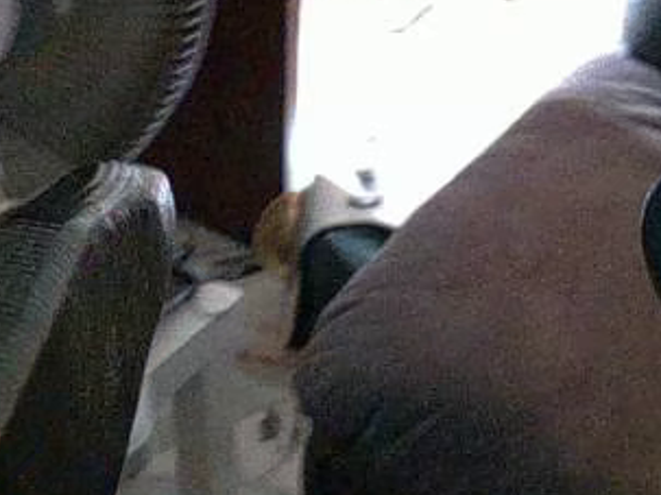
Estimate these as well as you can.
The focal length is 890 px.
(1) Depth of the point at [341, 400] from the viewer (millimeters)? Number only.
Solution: 510
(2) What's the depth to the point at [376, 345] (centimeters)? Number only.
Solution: 51.3
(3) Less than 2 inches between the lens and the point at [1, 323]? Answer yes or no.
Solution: No.
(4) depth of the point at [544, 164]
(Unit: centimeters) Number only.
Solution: 67.8
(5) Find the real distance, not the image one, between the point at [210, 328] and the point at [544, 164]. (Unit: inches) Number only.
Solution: 14.1
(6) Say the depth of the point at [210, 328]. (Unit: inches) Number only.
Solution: 33.7
